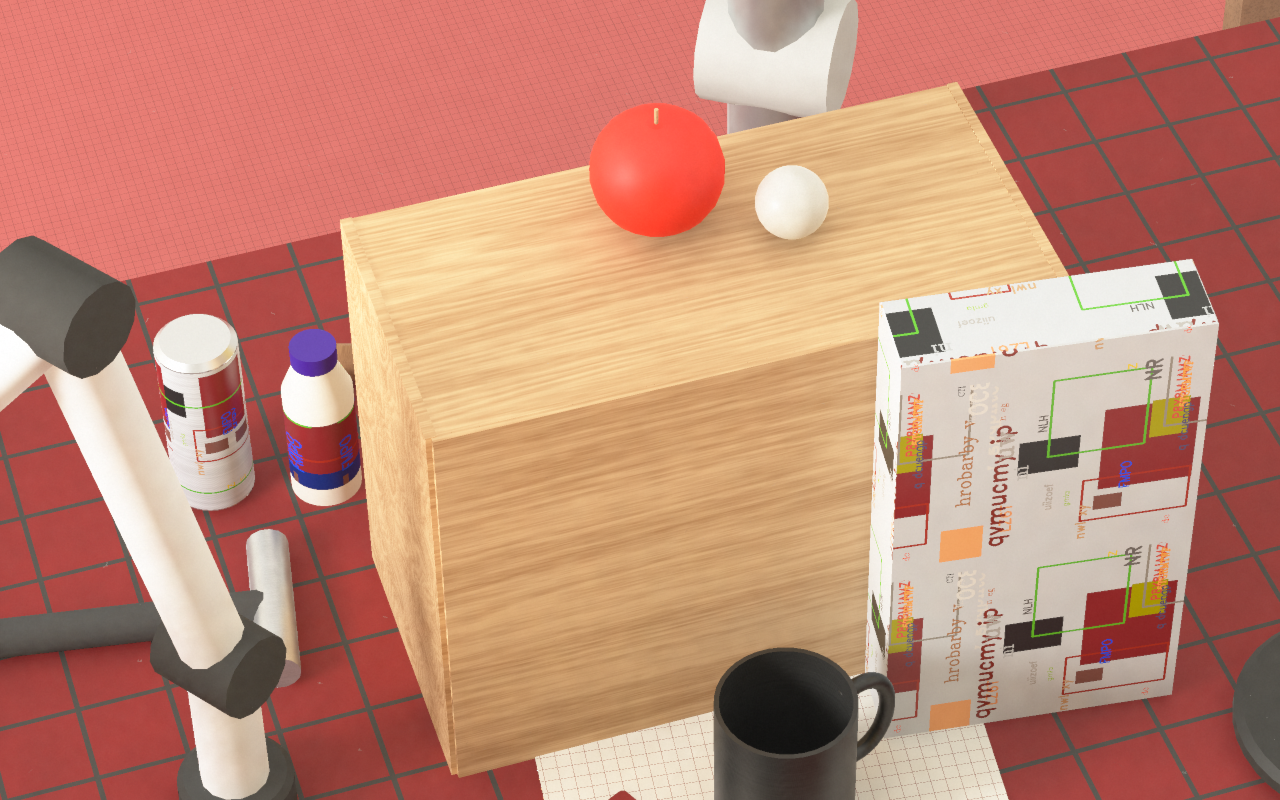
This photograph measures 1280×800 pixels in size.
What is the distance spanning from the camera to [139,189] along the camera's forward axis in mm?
4058

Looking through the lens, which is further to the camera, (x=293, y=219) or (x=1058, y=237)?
(x=293, y=219)

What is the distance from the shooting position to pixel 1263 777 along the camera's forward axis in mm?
2324

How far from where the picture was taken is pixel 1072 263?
2.653 meters

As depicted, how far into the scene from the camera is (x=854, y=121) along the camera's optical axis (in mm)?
2317

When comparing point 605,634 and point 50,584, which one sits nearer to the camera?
point 605,634

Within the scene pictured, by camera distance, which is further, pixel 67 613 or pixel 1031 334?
pixel 67 613

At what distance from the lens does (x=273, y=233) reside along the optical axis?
400.7 centimetres

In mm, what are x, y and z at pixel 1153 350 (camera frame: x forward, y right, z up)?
(2156, 287, 28)

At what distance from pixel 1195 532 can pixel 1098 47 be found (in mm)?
1789

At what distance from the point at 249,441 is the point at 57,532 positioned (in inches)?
5.42

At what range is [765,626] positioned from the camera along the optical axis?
2334mm

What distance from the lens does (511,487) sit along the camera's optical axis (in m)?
2.179

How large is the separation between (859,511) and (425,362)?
0.287 metres

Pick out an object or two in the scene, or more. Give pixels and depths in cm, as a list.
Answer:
- bottle (320, 421): 244.8 cm
- hammer (144, 618): 240.6 cm

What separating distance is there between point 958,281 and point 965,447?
0.101 m

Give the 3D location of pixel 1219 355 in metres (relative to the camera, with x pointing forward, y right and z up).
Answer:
(2.588, 0.389, 0.030)

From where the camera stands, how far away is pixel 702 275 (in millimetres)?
2225
